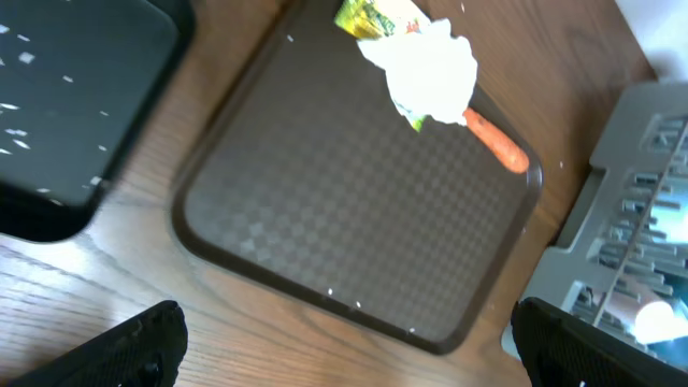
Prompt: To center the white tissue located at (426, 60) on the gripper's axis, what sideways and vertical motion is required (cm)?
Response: Move the gripper 7.5 cm to the right and 4.1 cm up.

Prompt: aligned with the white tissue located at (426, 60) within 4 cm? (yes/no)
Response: no

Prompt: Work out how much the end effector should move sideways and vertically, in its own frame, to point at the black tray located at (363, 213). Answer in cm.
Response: To line the gripper up with the black tray located at (363, 213) in its own frame, it should move 1.8 cm to the right and 10.8 cm down.

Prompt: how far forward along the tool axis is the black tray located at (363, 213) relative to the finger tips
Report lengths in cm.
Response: That'd be 25.3 cm.

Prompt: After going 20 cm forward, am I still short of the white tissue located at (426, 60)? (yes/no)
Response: yes

